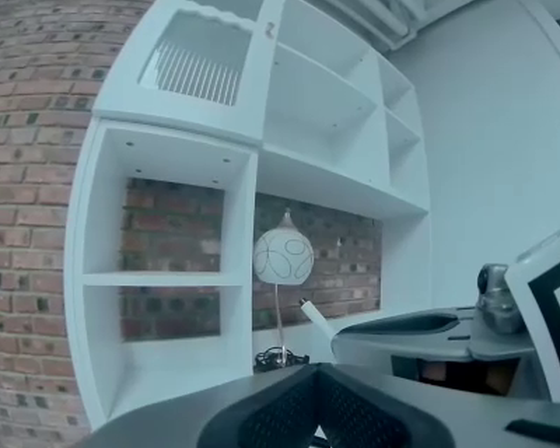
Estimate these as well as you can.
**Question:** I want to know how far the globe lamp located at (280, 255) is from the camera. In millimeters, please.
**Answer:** 402

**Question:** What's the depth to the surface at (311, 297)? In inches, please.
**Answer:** 30

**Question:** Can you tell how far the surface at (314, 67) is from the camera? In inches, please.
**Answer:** 21

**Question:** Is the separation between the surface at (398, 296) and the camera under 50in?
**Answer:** yes

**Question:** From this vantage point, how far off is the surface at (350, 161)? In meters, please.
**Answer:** 0.73

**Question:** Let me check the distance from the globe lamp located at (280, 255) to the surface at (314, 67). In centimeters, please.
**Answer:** 53

